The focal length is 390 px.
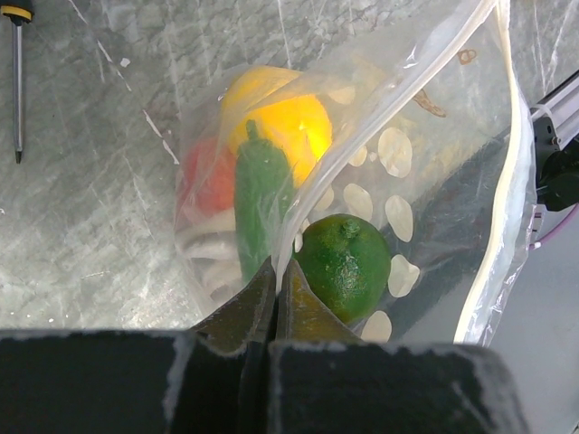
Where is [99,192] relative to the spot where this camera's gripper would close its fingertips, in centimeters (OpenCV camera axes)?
(-14.7, -3.8, 16.0)

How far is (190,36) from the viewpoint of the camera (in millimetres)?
324

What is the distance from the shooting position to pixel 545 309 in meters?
0.551

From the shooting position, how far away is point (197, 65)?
328 millimetres

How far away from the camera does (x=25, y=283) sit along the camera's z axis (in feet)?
0.973

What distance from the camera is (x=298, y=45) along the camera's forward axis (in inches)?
14.23

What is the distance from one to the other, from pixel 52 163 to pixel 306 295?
0.891ft

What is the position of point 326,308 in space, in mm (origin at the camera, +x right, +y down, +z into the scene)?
(9, 22, 94)

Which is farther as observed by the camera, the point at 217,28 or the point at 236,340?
the point at 217,28

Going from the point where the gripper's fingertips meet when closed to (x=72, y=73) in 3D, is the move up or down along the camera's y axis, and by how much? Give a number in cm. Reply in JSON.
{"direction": "up", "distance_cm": 12.5}

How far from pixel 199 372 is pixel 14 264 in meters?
0.321

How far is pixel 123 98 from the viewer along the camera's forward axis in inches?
12.17

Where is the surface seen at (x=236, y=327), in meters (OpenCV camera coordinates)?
(-0.011, 0.023, 0.081)

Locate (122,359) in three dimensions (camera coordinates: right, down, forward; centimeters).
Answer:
(-1.4, 1.2, 3.3)

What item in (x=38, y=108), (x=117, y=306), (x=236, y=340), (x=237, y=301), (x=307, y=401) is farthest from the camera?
(x=117, y=306)

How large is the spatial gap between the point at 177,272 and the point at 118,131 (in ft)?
0.411

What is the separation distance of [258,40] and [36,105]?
0.183 m

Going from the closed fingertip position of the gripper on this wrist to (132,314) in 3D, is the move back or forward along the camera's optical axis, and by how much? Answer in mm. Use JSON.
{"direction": "forward", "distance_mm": 180}

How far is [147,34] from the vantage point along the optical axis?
0.311m

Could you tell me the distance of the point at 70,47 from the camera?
292mm

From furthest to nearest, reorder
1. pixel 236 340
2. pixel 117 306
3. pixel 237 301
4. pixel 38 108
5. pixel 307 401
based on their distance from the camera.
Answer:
pixel 117 306 > pixel 38 108 > pixel 237 301 > pixel 236 340 > pixel 307 401

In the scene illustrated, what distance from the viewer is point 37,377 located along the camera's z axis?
3.2 centimetres

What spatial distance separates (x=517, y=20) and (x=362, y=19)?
9.04 inches

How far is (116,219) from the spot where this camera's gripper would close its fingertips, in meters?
0.217

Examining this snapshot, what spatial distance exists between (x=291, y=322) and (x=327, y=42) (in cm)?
34.8

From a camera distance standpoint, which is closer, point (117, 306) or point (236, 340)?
point (236, 340)

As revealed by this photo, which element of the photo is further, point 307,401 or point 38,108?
point 38,108
